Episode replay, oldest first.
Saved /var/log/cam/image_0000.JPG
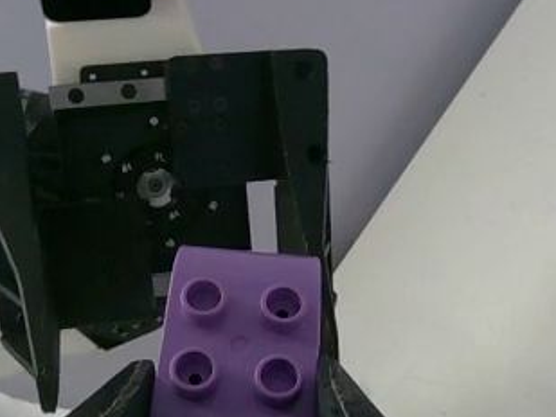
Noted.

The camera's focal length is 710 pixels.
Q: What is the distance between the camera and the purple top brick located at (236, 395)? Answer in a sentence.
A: The range from the camera to the purple top brick located at (236, 395) is 5.2 inches.
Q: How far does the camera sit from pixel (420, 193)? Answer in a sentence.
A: Pixel (420, 193) has a depth from the camera of 28.8 inches.
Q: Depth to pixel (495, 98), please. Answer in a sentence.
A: The distance between the lens and pixel (495, 98) is 26.8 inches.
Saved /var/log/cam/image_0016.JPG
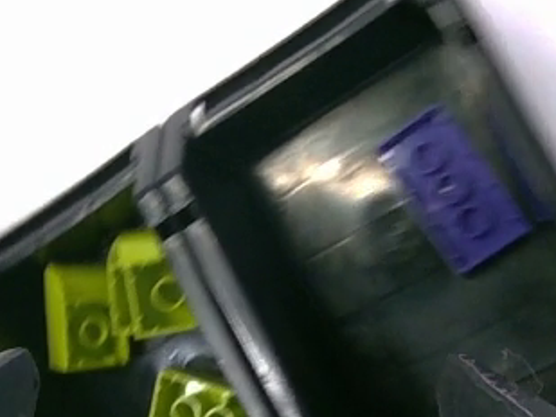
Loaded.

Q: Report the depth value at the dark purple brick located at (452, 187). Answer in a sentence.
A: From where the picture was taken, the dark purple brick located at (452, 187) is about 11.5 inches away.
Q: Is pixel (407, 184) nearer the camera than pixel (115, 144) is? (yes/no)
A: Yes
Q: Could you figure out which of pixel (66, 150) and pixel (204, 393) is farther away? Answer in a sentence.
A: From the camera's viewpoint, the farther of pixel (66, 150) and pixel (204, 393) is pixel (66, 150).
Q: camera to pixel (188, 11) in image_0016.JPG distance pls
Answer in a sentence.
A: Pixel (188, 11) in image_0016.JPG lies at roughly 13.5 inches from the camera.
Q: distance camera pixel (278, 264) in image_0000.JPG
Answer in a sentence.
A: Pixel (278, 264) in image_0000.JPG appears at a camera distance of 6.0 inches.
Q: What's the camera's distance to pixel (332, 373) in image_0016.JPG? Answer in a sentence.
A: The estimated depth of pixel (332, 373) in image_0016.JPG from the camera is 11.4 inches.
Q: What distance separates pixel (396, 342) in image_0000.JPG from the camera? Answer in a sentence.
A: The z-distance from the camera to pixel (396, 342) in image_0000.JPG is 26.3 inches.
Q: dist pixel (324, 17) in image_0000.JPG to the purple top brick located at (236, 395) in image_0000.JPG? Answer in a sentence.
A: The vector from pixel (324, 17) in image_0000.JPG to the purple top brick located at (236, 395) in image_0000.JPG has a length of 25.3 inches.
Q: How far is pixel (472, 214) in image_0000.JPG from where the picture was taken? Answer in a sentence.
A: Along the camera's viewing axis, pixel (472, 214) in image_0000.JPG is 25.3 inches out.
